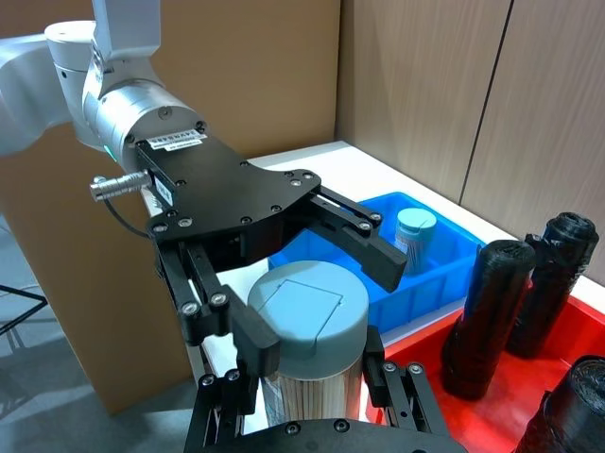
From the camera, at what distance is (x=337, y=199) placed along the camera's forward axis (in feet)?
0.614

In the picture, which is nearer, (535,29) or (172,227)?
(172,227)

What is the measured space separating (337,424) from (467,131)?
612 millimetres

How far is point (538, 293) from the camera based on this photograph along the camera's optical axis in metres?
0.354

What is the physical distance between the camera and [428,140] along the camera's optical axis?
0.698 metres

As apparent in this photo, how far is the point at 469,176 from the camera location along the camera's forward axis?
0.638 metres

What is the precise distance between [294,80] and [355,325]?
0.777 m

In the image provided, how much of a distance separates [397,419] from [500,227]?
1.877ft

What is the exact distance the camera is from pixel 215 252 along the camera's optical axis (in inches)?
6.32

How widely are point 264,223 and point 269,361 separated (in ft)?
0.198

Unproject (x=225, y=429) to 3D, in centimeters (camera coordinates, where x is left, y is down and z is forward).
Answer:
(2.5, 6.8, 12.3)

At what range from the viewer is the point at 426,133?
2.282 ft

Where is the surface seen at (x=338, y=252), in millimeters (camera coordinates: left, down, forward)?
(-56, 37, 546)

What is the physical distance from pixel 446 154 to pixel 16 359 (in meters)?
1.374

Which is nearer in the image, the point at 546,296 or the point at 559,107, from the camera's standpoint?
the point at 546,296

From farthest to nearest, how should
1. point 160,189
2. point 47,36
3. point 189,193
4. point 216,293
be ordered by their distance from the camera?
point 47,36 → point 160,189 → point 189,193 → point 216,293

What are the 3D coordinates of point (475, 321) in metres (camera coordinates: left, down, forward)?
(-0.146, 0.079, 0.310)

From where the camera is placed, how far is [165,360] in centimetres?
100.1

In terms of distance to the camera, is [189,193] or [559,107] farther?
[559,107]

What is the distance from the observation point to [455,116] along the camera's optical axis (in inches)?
24.82

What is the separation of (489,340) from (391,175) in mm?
510

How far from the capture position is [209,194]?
0.173 m

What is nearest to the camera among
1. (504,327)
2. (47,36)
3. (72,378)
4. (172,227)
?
(172,227)
